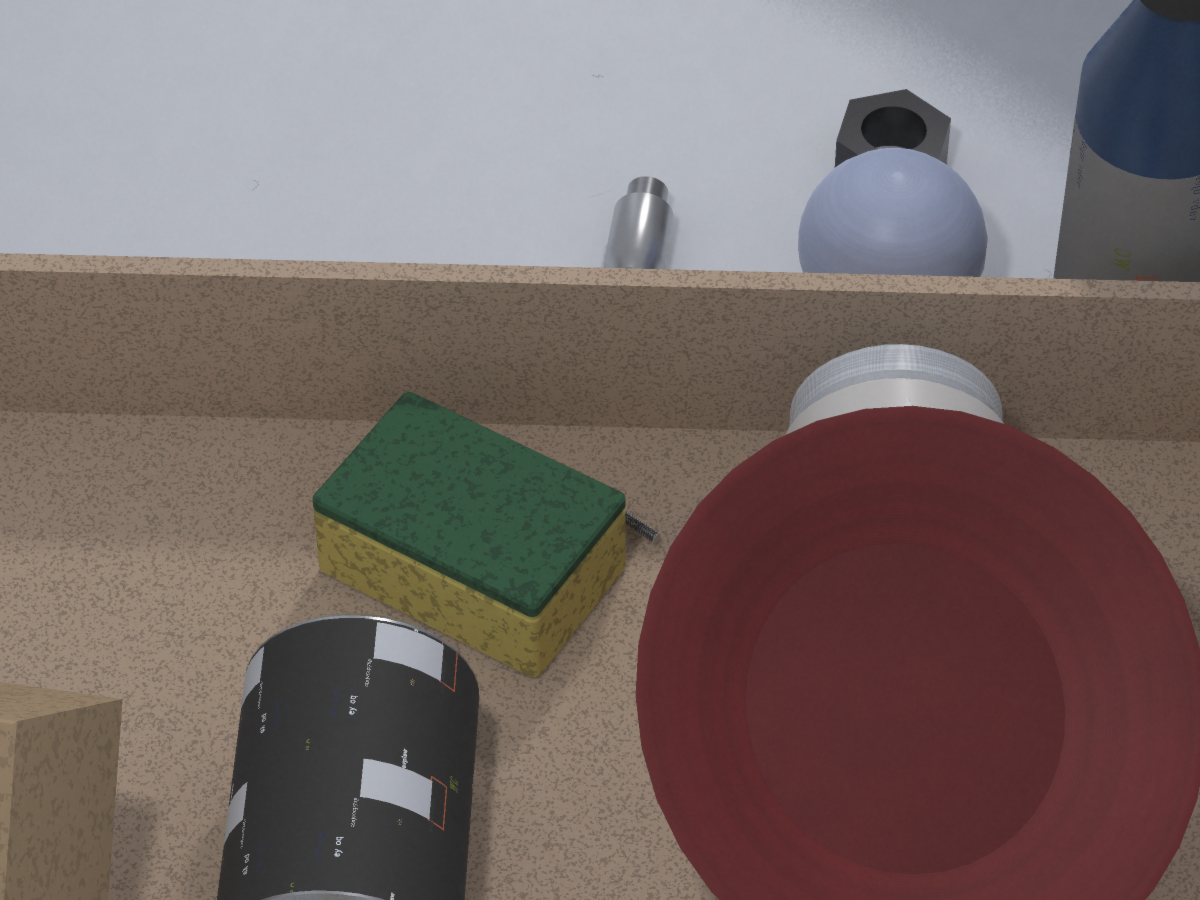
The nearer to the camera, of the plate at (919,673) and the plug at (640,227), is the plate.
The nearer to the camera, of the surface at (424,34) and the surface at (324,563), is the surface at (324,563).
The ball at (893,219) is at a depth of 123 centimeters.
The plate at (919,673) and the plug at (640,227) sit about 25 centimeters from each other.
